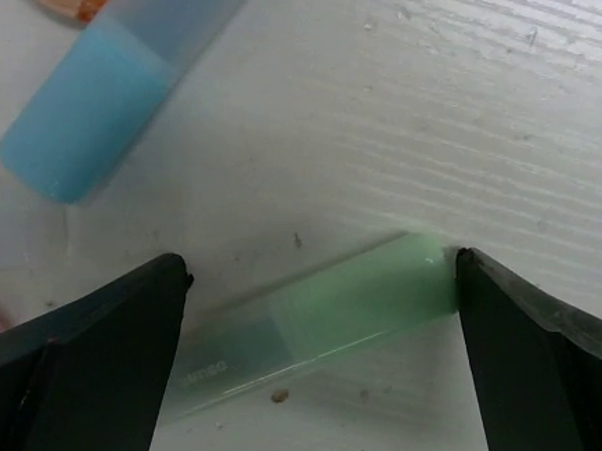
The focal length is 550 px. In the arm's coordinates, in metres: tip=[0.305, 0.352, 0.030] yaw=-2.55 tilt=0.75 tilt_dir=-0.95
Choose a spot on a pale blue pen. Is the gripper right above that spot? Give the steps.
Pale blue pen: at (74, 133)
Going straight down, the gripper lands at: (319, 264)
Gap right in the picture ~ -0.057 m
Gap up in the picture ~ 0.036 m
Picture right, in the arm's axes = (cos(yaw), sin(yaw)) = (cos(-2.55), sin(-2.55)) = (-0.830, -0.558)
Picture up, in the arm's axes = (-sin(yaw), cos(yaw)) = (0.558, -0.830)
Move = gap right * picture right + gap up * picture up = -0.057 * (-0.830, -0.558) + 0.036 * (0.558, -0.830) = (0.067, 0.002) m
New position = tip + move = (0.305, 0.352) + (0.067, 0.002) = (0.372, 0.354) m
Distance to move = sqrt(0.067**2 + 0.002**2) = 0.067 m
Lined up (within 0.02 m)? 0.067 >= 0.02, so no
